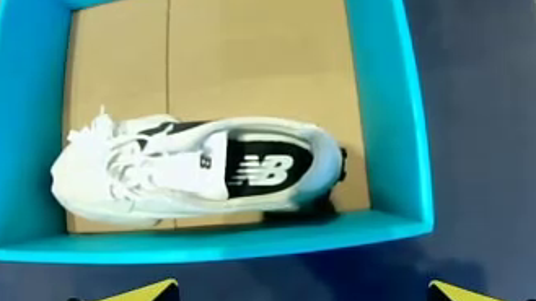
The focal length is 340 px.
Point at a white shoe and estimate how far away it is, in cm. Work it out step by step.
Position in the image: (193, 171)
Opposite edges: (196, 217), (199, 121)
Apparent size = √((199 - 196)² + (217 - 121)²) = 96 px
Actual size ≈ 7.6 cm
Distance = focal length × actual size / apparent size = 340 × 7.6 / 96 = 26.9 cm
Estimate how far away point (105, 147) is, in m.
0.257
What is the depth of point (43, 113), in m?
0.300
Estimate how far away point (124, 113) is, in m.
0.347
